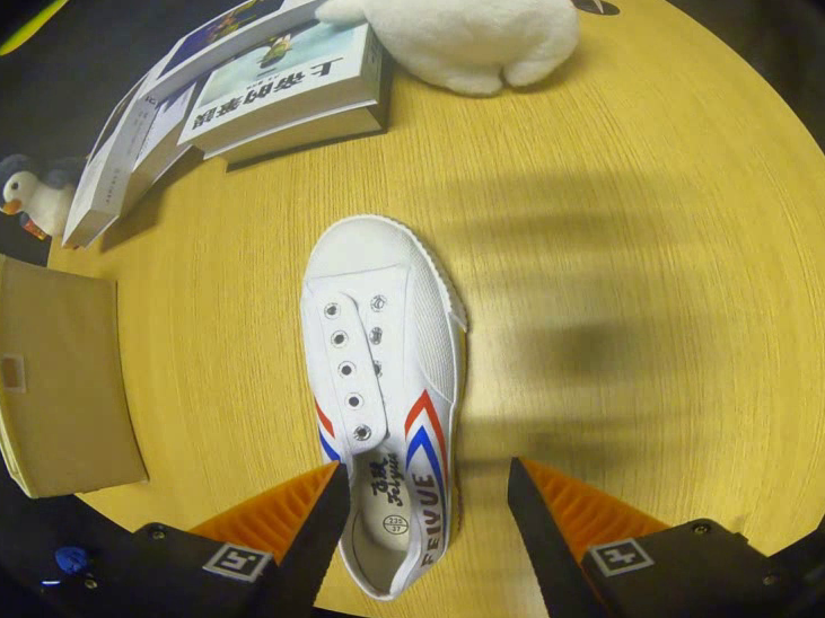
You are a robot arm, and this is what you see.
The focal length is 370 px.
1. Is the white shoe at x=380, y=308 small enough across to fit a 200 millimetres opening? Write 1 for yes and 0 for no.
1
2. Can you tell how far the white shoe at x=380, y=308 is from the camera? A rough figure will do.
It's roughly 7 inches from the lens.
